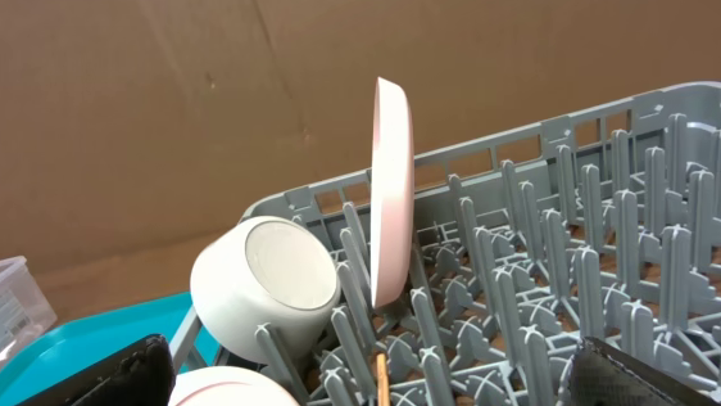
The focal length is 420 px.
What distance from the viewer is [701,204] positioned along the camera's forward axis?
289 mm

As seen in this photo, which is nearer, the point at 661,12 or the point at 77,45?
the point at 661,12

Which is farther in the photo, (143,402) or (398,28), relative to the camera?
(398,28)

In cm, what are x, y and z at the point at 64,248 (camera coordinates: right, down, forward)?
(-53.8, 8.3, 76.5)

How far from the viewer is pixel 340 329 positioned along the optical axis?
10.46 inches

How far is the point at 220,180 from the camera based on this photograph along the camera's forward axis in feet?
2.179

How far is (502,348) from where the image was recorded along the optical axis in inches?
12.20

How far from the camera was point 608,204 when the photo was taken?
0.392 m

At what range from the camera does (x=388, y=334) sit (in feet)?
1.162

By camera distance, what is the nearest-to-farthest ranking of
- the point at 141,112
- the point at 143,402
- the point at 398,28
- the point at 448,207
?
1. the point at 143,402
2. the point at 448,207
3. the point at 398,28
4. the point at 141,112

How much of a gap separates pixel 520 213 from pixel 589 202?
0.076 meters

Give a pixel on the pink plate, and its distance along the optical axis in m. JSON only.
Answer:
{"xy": [390, 189], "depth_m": 0.268}

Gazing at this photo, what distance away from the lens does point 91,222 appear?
732mm

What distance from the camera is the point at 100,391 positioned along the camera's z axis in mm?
72

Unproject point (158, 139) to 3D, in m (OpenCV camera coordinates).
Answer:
(-0.310, -0.097, 0.645)

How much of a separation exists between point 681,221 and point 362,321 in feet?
0.950

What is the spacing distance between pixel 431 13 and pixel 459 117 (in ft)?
0.464

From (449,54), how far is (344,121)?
17.0 cm

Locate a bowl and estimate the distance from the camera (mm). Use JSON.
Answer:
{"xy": [271, 284], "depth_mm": 295}
